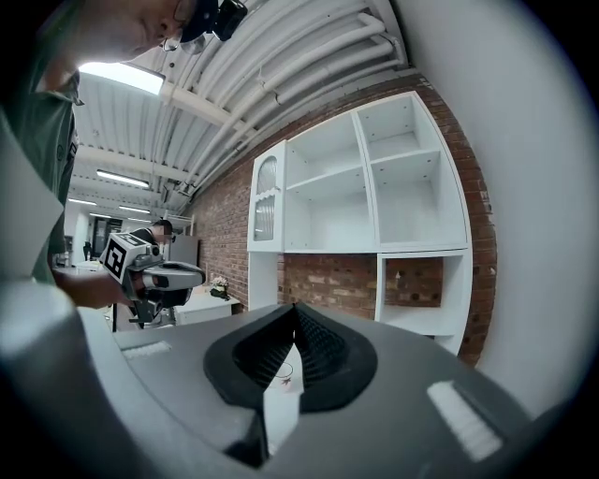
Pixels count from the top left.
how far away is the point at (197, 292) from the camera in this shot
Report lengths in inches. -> 58.4 inches, roughly.
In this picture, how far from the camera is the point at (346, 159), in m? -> It's about 0.776 meters away.
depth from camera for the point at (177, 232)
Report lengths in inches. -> Somewhere near 138.7 inches.
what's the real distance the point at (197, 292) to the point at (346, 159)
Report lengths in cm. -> Straight line: 203.9 centimeters.
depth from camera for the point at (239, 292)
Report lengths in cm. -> I'd say 145.4 centimeters.
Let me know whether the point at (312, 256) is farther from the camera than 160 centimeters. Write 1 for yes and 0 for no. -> 0
